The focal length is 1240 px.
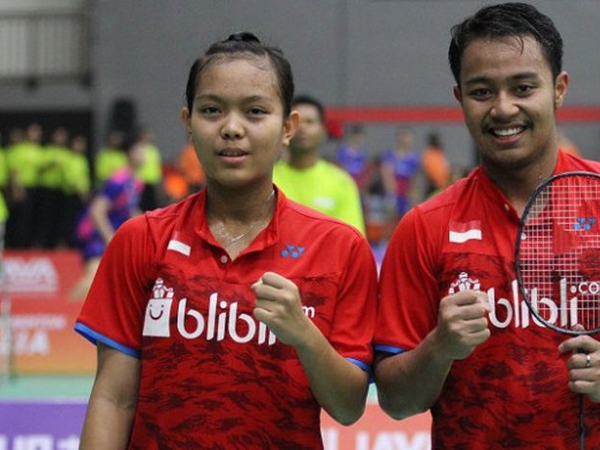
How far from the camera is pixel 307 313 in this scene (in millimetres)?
2627

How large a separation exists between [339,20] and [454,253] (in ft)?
53.9

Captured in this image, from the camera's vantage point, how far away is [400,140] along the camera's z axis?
17220 mm

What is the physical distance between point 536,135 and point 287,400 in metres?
0.77

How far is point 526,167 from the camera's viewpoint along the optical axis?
2680 mm

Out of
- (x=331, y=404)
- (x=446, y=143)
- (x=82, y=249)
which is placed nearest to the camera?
(x=331, y=404)

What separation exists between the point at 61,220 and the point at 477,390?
49.1 feet

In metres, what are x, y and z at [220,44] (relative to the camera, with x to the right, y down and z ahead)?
(-0.18, -0.40, 2.76)

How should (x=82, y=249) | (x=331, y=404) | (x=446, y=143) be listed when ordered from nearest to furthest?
(x=331, y=404) → (x=82, y=249) → (x=446, y=143)

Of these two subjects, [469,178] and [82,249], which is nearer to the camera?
[469,178]

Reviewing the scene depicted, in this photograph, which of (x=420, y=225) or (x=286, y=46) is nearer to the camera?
(x=420, y=225)

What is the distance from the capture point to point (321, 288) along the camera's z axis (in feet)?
8.72

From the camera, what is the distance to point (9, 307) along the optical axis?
8742mm

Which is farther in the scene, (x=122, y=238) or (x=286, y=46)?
(x=286, y=46)

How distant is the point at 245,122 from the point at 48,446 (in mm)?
2631

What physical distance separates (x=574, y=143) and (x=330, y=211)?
12.0 metres

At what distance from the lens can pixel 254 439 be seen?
2.59 m

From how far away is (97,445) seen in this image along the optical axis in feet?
8.67

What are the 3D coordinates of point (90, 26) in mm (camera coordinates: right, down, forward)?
(-3366, -3187, 19960)

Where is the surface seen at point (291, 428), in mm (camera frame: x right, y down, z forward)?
(-17, 427, 2608)

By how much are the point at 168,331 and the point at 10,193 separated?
14.6 metres

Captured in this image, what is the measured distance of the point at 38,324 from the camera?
29.9 feet

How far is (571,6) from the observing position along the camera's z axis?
15.7m
